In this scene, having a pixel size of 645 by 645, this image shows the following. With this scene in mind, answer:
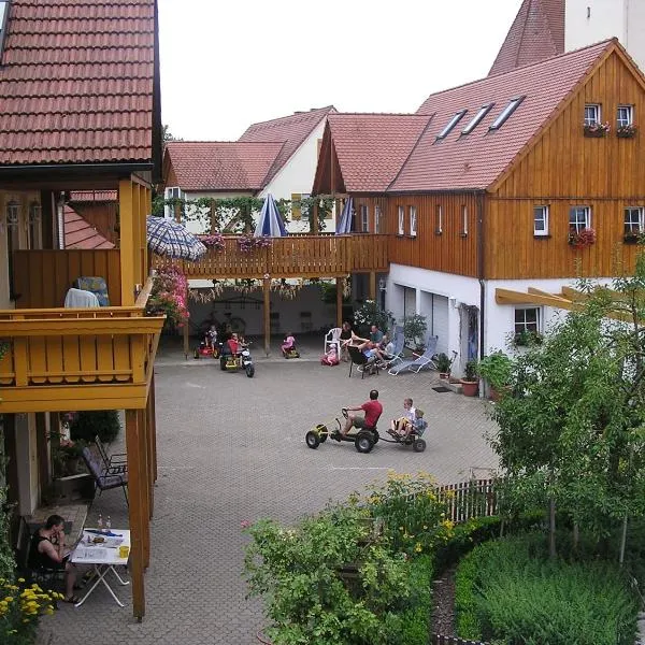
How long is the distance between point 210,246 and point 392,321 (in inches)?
253

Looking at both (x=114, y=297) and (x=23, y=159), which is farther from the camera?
(x=114, y=297)

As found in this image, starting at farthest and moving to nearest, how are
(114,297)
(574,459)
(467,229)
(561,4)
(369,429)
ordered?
(561,4)
(467,229)
(369,429)
(114,297)
(574,459)

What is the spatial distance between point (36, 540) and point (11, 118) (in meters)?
5.37

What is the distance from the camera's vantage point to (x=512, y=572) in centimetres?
1336

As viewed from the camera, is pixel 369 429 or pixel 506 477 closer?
pixel 506 477

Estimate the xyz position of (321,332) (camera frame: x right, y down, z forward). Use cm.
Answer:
(-2, 37, 3844)

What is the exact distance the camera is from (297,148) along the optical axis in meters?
46.1

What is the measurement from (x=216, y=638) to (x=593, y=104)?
760 inches

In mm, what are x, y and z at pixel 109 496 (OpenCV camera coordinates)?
(-3657, 2975, 18391)

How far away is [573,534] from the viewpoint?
14.5 m

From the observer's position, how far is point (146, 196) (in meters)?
19.0

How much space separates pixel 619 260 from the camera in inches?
538

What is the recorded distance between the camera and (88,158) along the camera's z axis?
12.1 m

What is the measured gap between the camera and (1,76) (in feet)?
42.4

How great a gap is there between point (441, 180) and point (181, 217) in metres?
8.71

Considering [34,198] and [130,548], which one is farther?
[34,198]

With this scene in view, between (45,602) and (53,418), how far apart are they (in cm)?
711

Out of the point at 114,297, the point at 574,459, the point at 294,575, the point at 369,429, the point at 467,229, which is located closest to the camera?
the point at 294,575

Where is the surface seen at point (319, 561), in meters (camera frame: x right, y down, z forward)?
(-0.03, 2.35, 10.56)

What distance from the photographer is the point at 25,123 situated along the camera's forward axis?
12.4 m

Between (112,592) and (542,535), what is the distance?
5807 mm

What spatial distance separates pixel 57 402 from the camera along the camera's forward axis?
12.5 m
